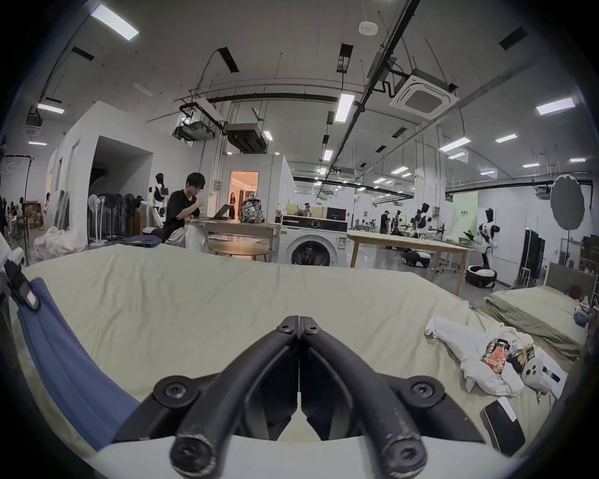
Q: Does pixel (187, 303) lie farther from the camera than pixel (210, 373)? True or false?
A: True
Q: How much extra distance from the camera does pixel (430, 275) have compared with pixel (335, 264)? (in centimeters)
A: Close to 149 cm.
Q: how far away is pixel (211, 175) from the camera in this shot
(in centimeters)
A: It's roughly 561 cm from the lens.
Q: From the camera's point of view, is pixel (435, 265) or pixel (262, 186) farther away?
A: The farther one is pixel (262, 186).
